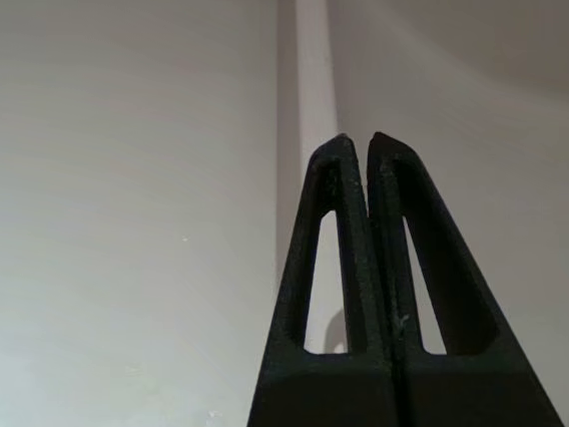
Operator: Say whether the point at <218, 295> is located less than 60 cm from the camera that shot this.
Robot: Yes
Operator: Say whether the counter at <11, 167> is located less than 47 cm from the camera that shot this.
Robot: Yes
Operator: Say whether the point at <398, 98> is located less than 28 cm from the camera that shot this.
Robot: No
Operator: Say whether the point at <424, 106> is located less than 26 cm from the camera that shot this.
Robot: No
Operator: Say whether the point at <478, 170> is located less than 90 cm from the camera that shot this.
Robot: Yes
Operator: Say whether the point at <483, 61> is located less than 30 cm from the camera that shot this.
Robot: No
